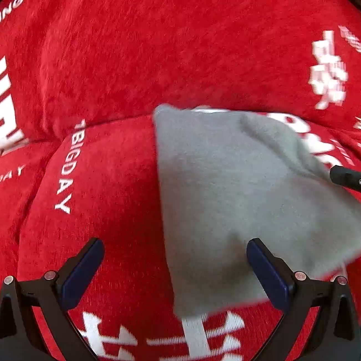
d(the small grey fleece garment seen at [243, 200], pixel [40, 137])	45 centimeters
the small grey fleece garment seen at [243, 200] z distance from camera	15 centimeters
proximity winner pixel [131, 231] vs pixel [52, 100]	pixel [131, 231]
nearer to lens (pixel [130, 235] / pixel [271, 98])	pixel [130, 235]
